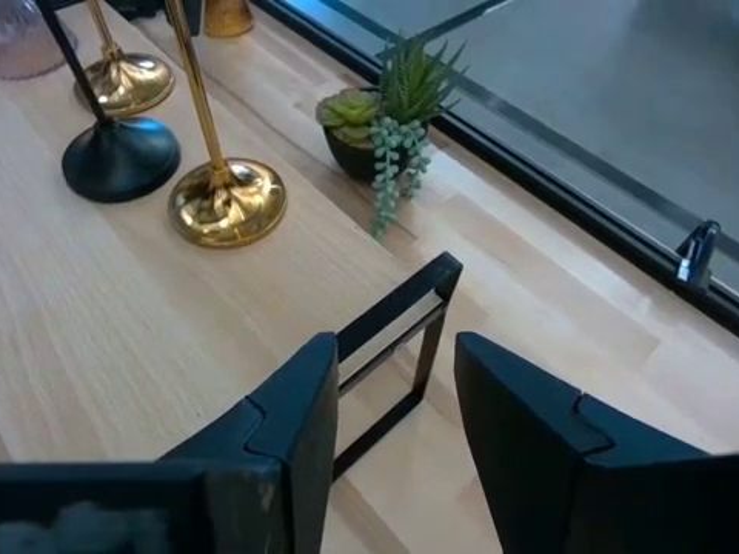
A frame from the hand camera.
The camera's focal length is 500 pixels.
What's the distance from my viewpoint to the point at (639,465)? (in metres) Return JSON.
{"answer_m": 0.05}
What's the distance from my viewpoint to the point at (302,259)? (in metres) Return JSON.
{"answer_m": 0.27}
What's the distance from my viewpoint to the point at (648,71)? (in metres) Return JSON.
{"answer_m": 2.08}
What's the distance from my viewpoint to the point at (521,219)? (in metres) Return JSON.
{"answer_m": 0.48}
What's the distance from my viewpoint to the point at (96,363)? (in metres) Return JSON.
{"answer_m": 0.23}
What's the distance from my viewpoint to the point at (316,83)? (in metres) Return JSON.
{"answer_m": 0.59}
